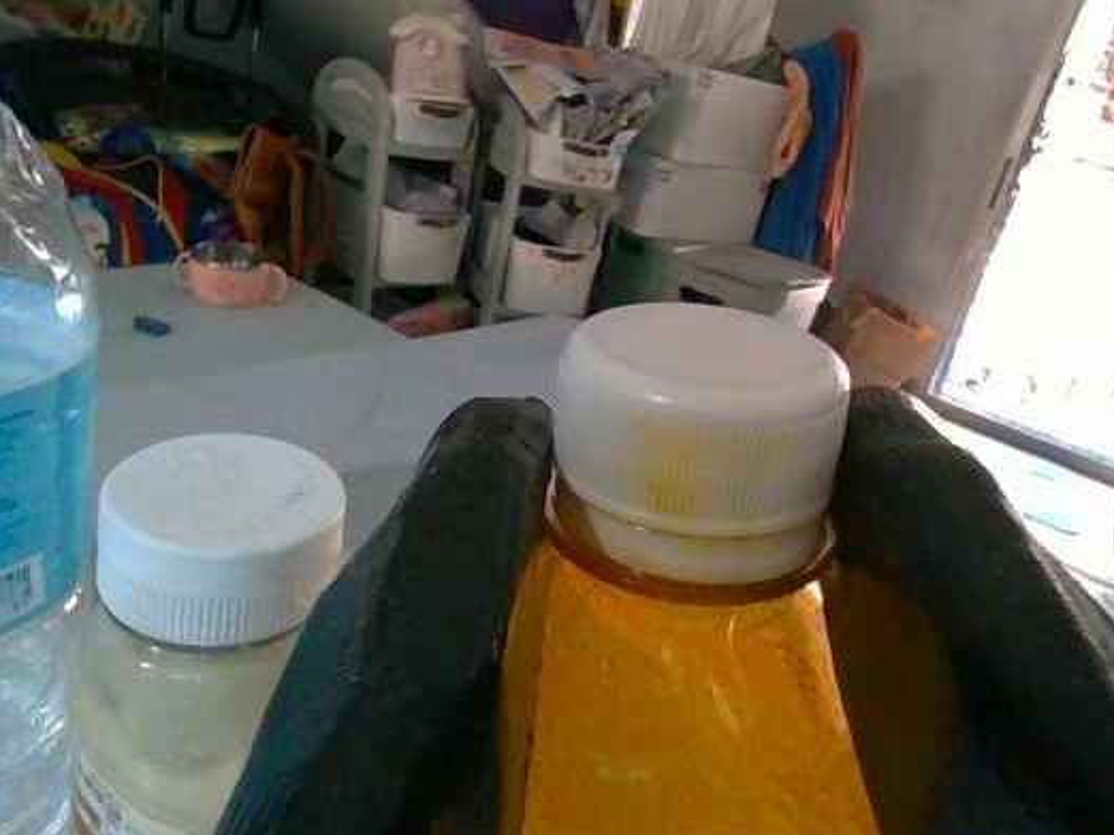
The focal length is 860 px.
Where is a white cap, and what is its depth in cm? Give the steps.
Position in the image: (218, 524)
Endpoints: (99, 540), (342, 540)
Span in the image = 342 - 99 = 243 px
True span ≈ 3.5 cm
Depth = focal length * true span / span in the image = 860 * 3.5 / 243 = 12.4 cm
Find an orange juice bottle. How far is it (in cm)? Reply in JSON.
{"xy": [679, 754], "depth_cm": 8.5}
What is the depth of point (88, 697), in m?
0.136
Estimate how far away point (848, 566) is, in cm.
8.2
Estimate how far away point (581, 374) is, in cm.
8.0
